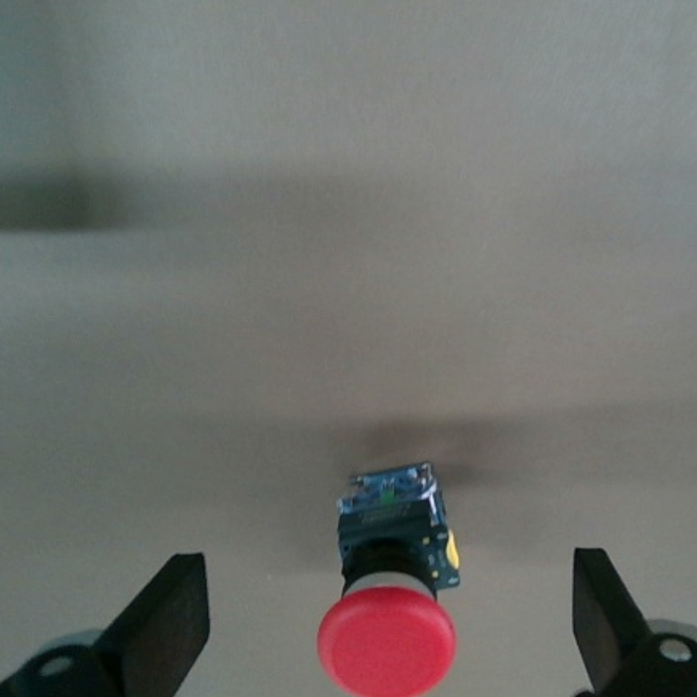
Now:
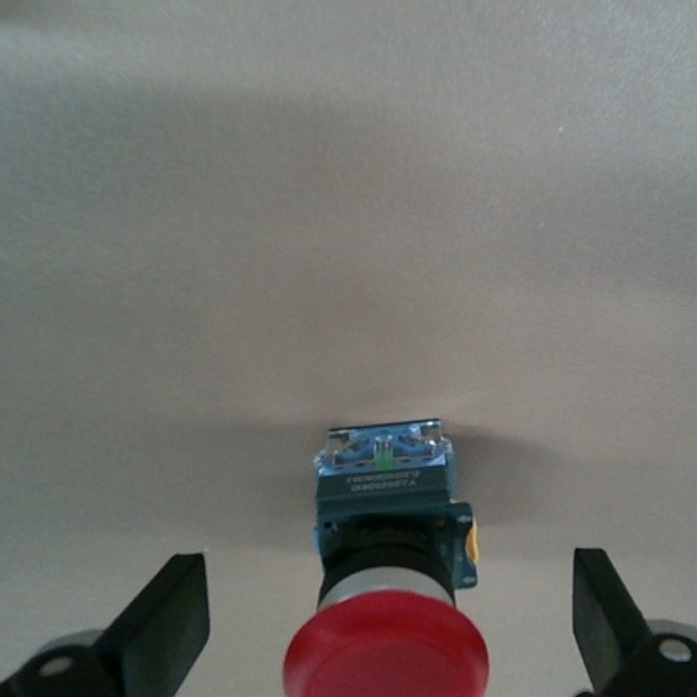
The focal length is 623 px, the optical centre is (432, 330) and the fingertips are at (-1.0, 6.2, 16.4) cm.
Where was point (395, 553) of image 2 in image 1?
[390, 562]
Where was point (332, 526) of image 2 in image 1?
[348, 549]
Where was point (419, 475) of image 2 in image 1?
[410, 506]
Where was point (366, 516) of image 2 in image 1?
[371, 540]
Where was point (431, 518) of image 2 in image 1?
[419, 537]
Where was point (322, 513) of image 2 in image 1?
[342, 540]
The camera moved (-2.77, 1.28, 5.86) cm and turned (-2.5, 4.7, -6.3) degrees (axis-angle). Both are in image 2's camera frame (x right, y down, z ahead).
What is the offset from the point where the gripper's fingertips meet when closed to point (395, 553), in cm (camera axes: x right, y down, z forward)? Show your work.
Match in image 1: (390, 562)
Lens distortion: small
Without the rotation = (390, 562) rotated by (2.5, -4.7, 6.3) degrees = (316, 525)
Disparity in x = 316 - 395 = -79 px
Pixels from centre = 316 - 432 = -116 px
Depth = (focal length × move right - pixels from centre × move ahead) / disparity = (623 × (-2.77) - (-116) × 5.86) / (-79) = (-1725.71 - (-679.76)) / (-79) = -1045.95 / (-79) = 13.2 cm
Right of the camera = (x - centre x) × depth / focal length = (395 - 432) × 13.2 / 623 = -0.8 cm
Down from the camera = (y - centre y) × depth / focal length = (553 - 330) × 13.2 / 623 = 4.7 cm
Offset = (right, down, depth) - fingertips = (-0.8, 4.7, 13.2) - (-1.0, 6.2, 16.4) = (0.2, -1.5, -3.2) cm
Between the fingers? maybe
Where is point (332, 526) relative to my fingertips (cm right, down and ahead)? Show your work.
Match in image 1: (348, 549)
Lens distortion: small
Without the rotation = (348, 549) rotated by (2.5, -4.7, 6.3) degrees = (275, 509)
Disparity in x = 275 - 332 = -57 px
Pixels from centre = 275 - 432 = -157 px
Depth = (focal length × move right - pixels from centre × move ahead) / disparity = (623 × (-2.77) - (-157) × 5.86) / (-57) = (-1725.71 - (-920.02)) / (-57) = -805.69 / (-57) = 14.1 cm
Right of the camera = (x - centre x) × depth / focal length = (332 - 432) × 14.1 / 623 = -2.3 cm
Down from the camera = (y - centre y) × depth / focal length = (526 - 330) × 14.1 / 623 = 4.4 cm
Offset = (right, down, depth) - fingertips = (-2.3, 4.4, 14.1) - (-1.0, 6.2, 16.4) = (-1.3, -1.8, -2.3) cm
Between the fingers? no
